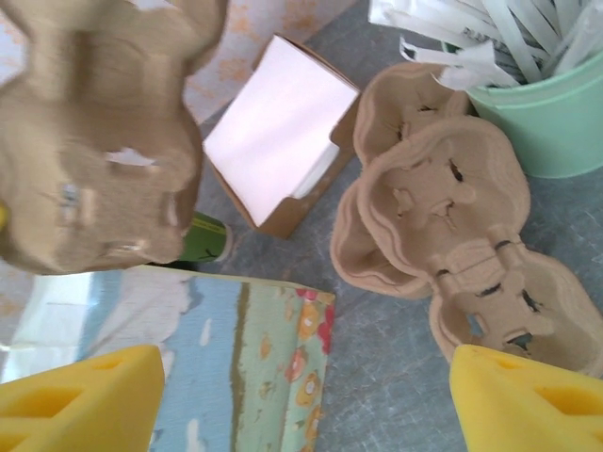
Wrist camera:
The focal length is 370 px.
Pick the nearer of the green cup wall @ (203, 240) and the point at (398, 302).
the point at (398, 302)
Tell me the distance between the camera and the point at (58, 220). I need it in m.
0.154 m
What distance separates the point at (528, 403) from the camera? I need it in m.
0.063 m
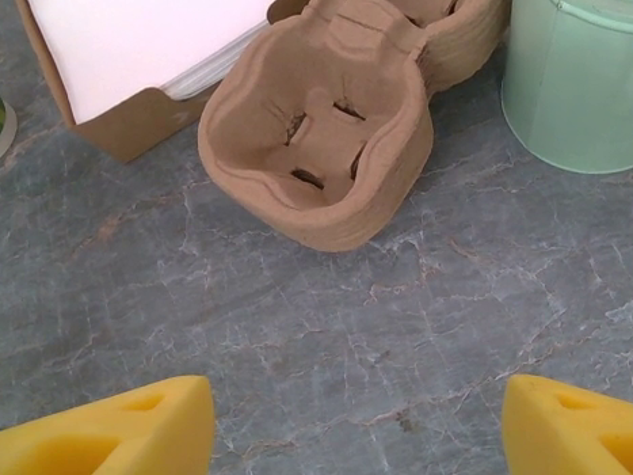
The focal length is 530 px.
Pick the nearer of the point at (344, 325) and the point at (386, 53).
the point at (386, 53)
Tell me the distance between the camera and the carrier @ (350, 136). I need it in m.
0.292 m
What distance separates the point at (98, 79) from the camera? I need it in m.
0.349 m
